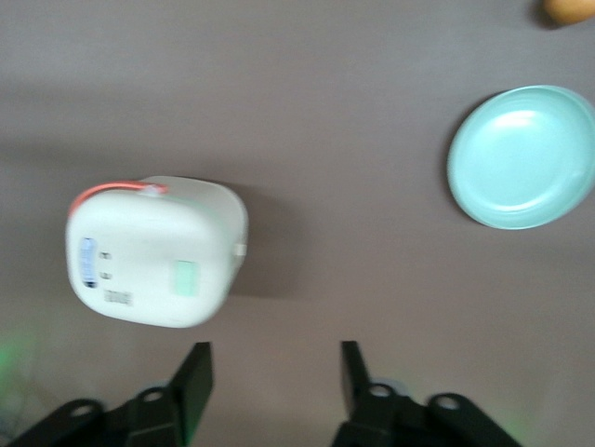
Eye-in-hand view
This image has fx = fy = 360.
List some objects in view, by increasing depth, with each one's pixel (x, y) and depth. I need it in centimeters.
white plastic device: [159, 250]; 40.8 cm
turquoise plate: [524, 157]; 50.4 cm

